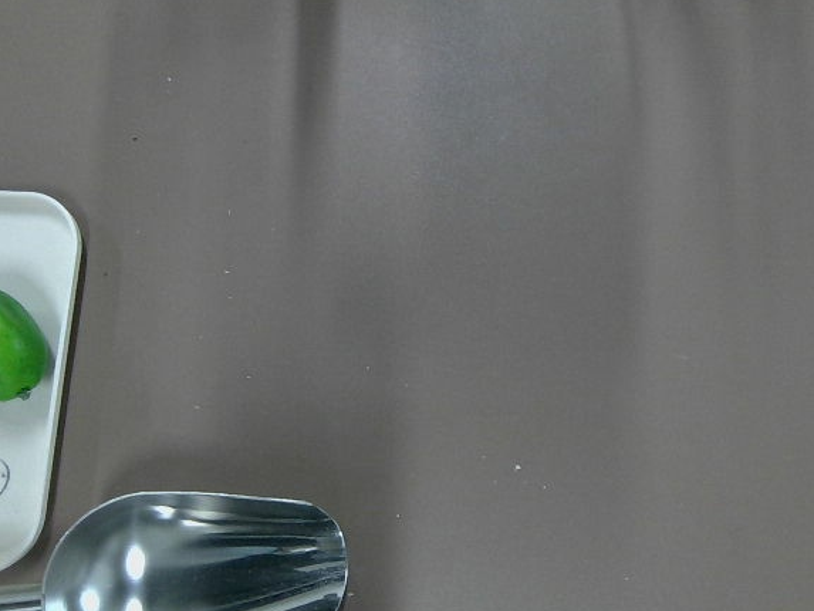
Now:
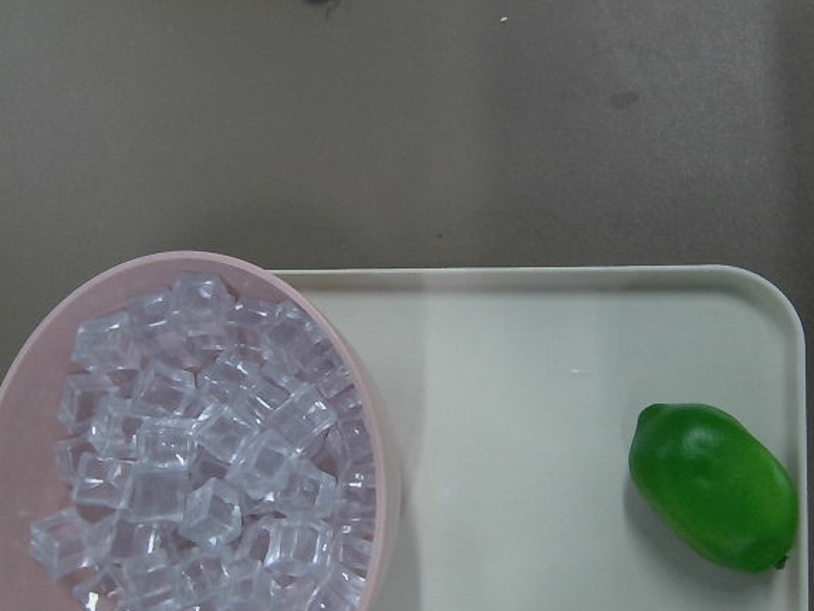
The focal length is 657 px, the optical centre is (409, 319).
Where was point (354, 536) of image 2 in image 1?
out of view
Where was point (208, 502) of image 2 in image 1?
out of view
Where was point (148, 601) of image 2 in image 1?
out of view
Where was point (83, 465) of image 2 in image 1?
out of view
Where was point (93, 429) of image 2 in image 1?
out of view
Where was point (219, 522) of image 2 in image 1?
out of view
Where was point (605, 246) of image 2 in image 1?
out of view
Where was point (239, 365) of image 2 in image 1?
out of view
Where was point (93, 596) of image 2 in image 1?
out of view
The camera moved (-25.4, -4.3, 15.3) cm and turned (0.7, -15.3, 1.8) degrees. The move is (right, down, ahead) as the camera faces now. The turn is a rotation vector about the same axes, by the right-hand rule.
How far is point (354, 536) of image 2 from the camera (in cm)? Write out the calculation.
Same point in image 1: out of view, so can't triangulate
Depth by eye ≈ 29.1 cm
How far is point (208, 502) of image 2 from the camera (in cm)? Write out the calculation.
Same point in image 1: out of view, so can't triangulate
Depth by eye ≈ 30.9 cm
